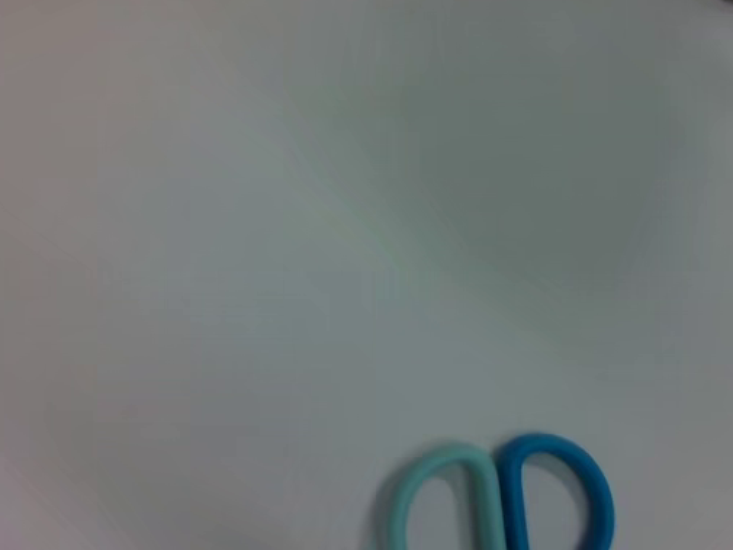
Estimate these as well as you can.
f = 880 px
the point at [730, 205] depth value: 23 cm
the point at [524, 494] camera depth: 21 cm
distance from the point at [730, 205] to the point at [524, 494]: 9 cm
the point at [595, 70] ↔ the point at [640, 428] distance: 9 cm
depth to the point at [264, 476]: 20 cm
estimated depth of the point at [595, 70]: 22 cm
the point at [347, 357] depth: 20 cm
